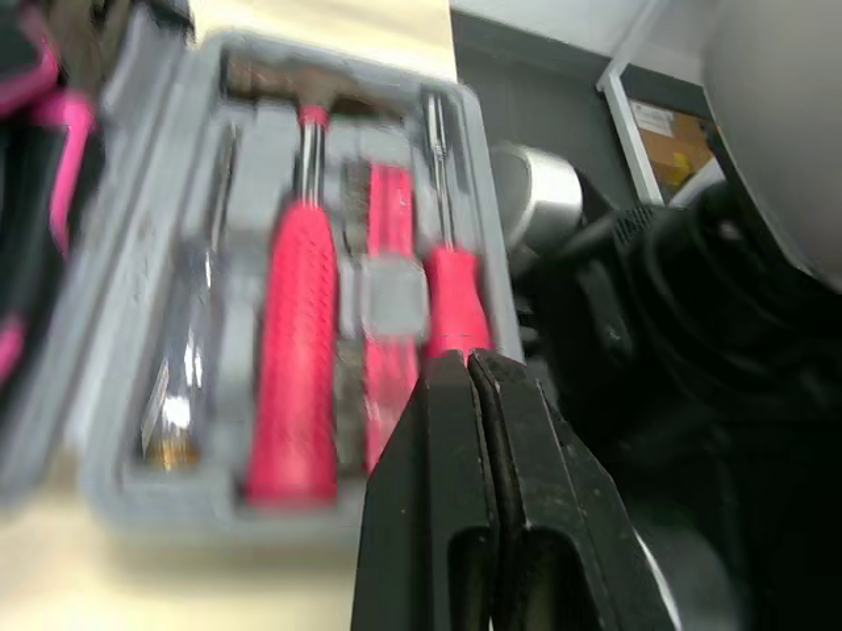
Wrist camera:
Which would be the incorrect pick if the instruction was 'take the one on the left in this view', the screwdriver at [457, 318] or the pink handle at [294, 454]?
the screwdriver

If this image were projected onto a thin screen and watched from behind the screen, would the pink handle at [294, 454] appear to the left or right of the screwdriver at [457, 318]?
right

